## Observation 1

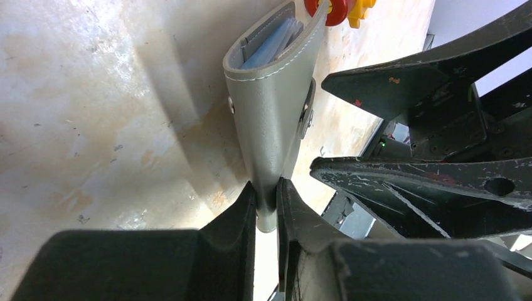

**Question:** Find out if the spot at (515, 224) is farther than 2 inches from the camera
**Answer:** Yep

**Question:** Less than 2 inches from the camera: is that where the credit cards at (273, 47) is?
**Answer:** Nope

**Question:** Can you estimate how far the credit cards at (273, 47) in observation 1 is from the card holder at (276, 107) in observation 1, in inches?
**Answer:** Roughly 1.3 inches

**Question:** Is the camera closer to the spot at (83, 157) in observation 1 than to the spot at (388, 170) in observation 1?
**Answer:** Yep

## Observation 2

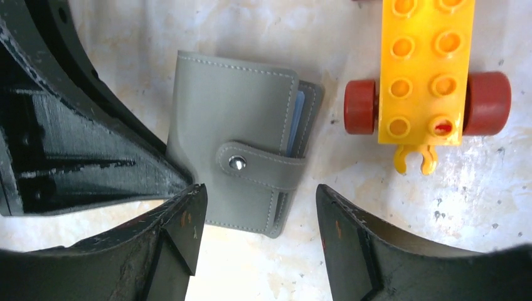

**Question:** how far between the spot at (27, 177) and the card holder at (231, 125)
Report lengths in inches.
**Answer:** Roughly 3.9 inches

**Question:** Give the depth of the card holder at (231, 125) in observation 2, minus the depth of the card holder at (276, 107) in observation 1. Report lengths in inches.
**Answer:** 1.8 inches

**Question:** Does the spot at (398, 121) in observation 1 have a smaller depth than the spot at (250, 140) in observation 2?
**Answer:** Nope

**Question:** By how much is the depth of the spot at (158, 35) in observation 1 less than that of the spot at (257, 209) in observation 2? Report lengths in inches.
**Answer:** 2.6 inches

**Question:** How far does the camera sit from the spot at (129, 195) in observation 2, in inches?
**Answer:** Roughly 6.0 inches

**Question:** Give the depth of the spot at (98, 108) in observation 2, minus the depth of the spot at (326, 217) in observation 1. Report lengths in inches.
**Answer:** -9.8 inches

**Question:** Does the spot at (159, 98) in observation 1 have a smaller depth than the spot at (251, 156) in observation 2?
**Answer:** Yep

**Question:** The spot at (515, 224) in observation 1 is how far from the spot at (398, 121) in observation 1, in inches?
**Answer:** Roughly 3.9 inches

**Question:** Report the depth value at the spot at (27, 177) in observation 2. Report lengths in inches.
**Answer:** Roughly 5.0 inches

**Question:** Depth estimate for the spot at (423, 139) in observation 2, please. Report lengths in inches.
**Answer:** Roughly 4.4 inches

